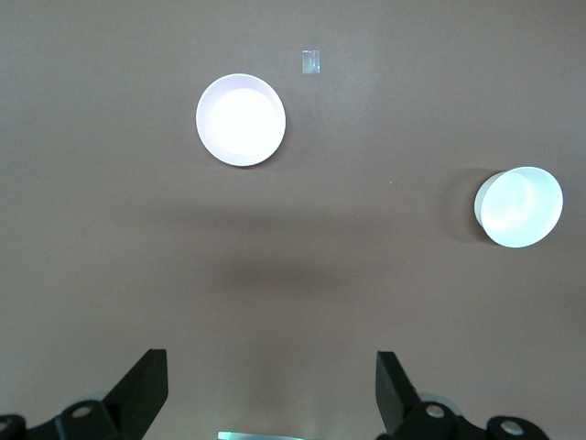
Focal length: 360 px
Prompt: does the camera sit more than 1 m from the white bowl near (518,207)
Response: No.

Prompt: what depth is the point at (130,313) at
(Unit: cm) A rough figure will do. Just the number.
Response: 58

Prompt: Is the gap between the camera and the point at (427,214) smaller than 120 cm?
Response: Yes.

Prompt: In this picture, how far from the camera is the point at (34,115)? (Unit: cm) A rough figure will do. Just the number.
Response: 50

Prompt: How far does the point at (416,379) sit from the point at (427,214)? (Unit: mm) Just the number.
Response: 291

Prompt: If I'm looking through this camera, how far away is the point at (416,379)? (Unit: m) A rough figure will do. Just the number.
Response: 0.61

